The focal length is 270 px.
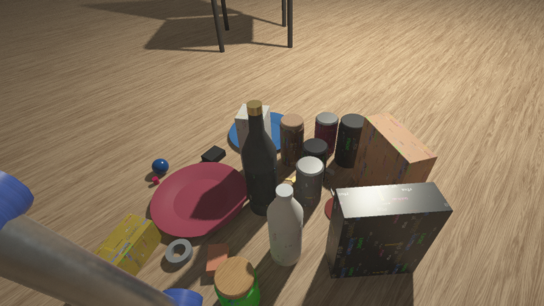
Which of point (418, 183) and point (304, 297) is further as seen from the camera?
point (304, 297)

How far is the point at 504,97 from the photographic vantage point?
1.034 m

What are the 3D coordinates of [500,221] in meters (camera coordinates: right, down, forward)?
(0.536, 0.162, 0.636)

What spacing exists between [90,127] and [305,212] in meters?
0.868

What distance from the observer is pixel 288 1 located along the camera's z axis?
53.57 inches

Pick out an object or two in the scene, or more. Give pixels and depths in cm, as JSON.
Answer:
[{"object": "block", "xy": [216, 257], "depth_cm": 57.6}, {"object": "bottle", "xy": [259, 161], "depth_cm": 55.6}, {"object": "jar", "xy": [237, 283], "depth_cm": 45.7}, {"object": "ball", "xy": [160, 166], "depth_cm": 77.8}]

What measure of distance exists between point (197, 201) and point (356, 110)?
0.661m

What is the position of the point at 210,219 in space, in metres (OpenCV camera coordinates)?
(-0.151, 0.165, 0.672)

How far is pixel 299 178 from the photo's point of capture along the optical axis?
638 mm

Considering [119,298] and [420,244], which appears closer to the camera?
[119,298]

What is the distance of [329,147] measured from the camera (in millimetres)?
809

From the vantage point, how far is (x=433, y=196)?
0.440 meters

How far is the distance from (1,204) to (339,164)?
69.7cm

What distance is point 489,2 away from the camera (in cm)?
200.8

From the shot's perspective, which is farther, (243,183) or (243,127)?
(243,183)

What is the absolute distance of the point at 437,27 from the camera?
1.649 meters

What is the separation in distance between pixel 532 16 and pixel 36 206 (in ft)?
8.818

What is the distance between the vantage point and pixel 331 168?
794mm
